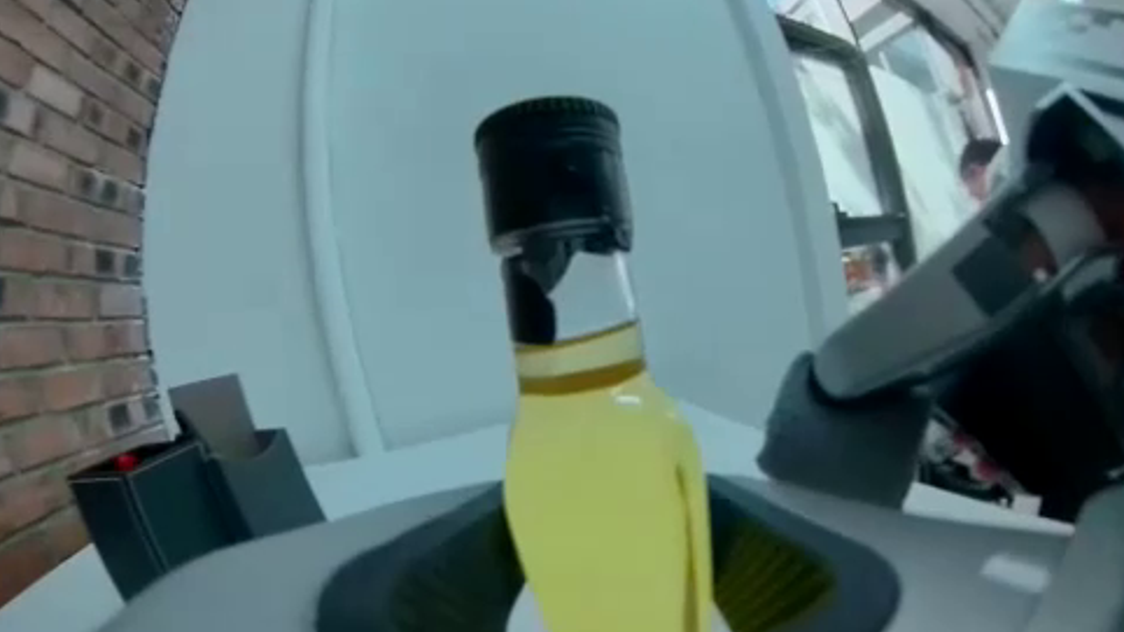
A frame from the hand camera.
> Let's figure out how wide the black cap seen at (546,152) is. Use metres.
About 0.029 metres across.
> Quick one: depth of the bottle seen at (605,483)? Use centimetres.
7.0 centimetres, roughly.
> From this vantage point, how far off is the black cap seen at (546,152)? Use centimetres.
Looks like 6.8 centimetres.
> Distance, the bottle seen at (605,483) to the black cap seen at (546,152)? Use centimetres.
Roughly 7.0 centimetres.
